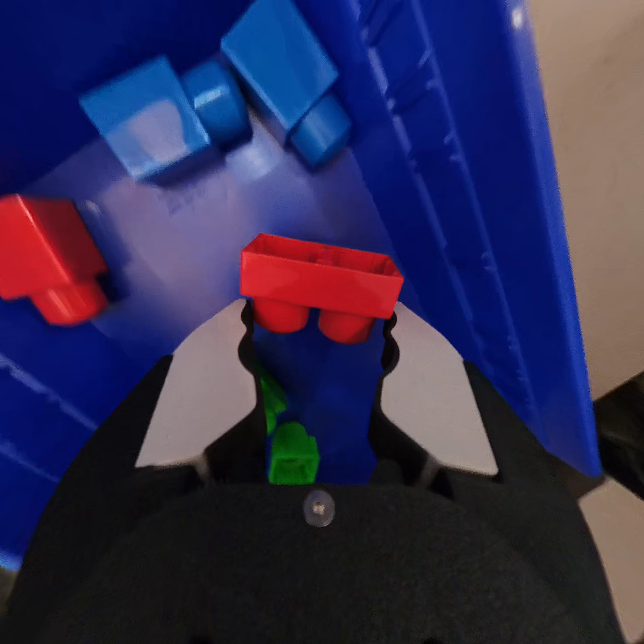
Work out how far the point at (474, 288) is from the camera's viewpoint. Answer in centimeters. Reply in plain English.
Seen from the camera, the point at (474, 288) lies at a depth of 13.2 centimeters.
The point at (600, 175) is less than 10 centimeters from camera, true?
no
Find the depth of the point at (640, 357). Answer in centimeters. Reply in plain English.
The point at (640, 357) is at a depth of 27.1 centimeters.
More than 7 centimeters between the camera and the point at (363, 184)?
yes
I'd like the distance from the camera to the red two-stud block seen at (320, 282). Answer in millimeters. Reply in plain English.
Seen from the camera, the red two-stud block seen at (320, 282) lies at a depth of 102 millimeters.
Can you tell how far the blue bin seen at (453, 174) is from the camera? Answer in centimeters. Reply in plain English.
The range from the camera to the blue bin seen at (453, 174) is 10.1 centimeters.
